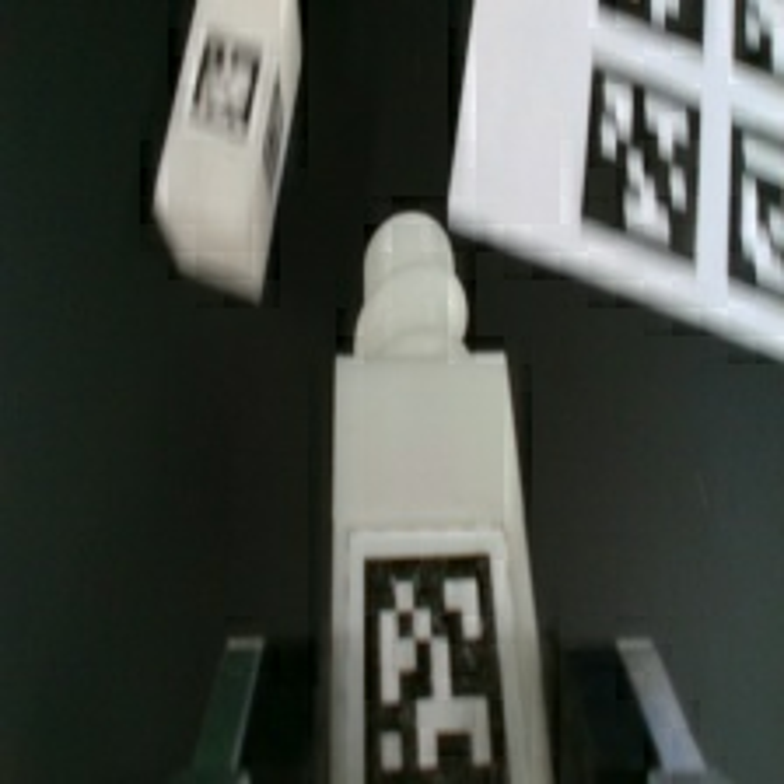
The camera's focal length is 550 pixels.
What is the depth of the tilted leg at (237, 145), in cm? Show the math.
Actual span: about 4.1 cm
Edges: (166, 133), (283, 153)
Apparent span = sqrt((283 - 166)^2 + (153 - 133)^2) = 119 px
Depth = focal length * actual span / apparent span = 550 * 4.1 / 119 = 18.9 cm
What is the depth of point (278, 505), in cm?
19.8
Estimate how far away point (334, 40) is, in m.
0.230
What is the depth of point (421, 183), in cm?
22.3
